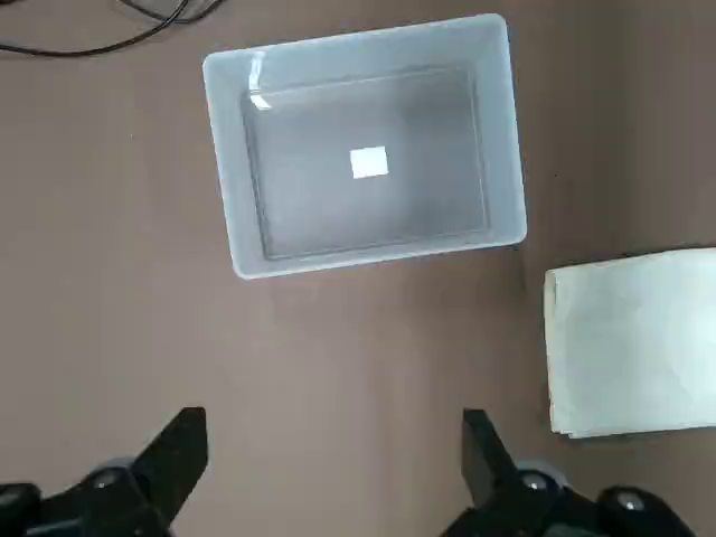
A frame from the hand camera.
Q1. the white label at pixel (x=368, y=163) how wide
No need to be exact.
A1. 5 centimetres

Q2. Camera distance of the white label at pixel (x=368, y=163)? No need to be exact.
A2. 57 centimetres

